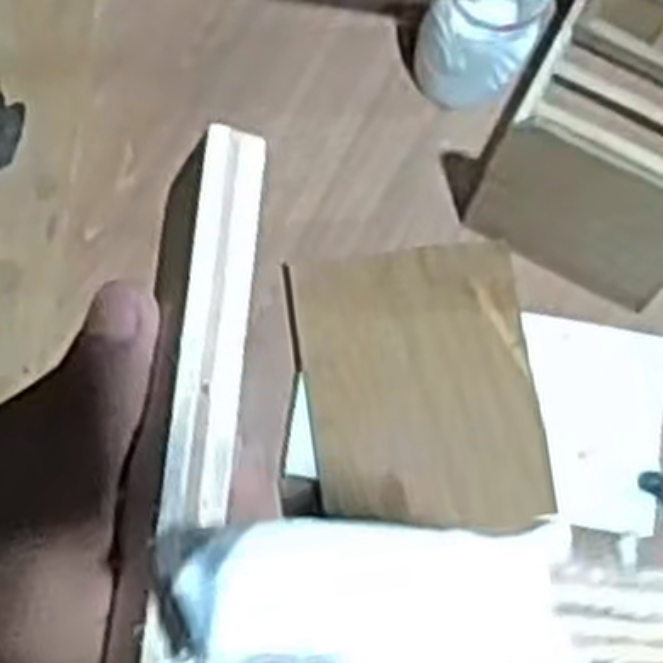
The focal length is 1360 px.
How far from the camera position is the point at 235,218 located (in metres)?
0.271

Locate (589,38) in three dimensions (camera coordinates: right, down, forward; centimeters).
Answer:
(15.7, -17.8, 86.8)

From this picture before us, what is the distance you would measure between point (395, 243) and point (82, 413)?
56.6cm

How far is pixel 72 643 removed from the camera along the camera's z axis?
25.2 cm

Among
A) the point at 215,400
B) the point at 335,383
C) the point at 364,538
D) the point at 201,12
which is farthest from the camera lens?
the point at 201,12

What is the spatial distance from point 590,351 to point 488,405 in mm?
69

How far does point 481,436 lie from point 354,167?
0.605ft

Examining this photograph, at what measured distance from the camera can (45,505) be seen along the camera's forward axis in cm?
25.9

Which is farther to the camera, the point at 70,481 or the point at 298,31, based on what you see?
the point at 298,31

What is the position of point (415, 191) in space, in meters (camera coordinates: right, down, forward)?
(0.050, -0.084, 0.841)

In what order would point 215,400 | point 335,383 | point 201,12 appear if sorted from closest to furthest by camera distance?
1. point 215,400
2. point 335,383
3. point 201,12

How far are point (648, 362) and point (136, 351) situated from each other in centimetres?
57.8

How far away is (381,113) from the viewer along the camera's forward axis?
0.859 meters

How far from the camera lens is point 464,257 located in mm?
809

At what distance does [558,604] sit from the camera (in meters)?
0.248

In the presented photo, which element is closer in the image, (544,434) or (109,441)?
(109,441)

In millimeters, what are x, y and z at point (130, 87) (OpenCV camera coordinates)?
(-122, -147, 836)

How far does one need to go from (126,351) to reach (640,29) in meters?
0.660

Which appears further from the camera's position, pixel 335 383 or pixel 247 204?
pixel 335 383

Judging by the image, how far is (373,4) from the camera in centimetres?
87.9

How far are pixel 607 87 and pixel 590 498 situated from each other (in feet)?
0.864

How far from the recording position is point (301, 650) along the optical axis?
0.224m

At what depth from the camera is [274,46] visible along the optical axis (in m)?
0.864
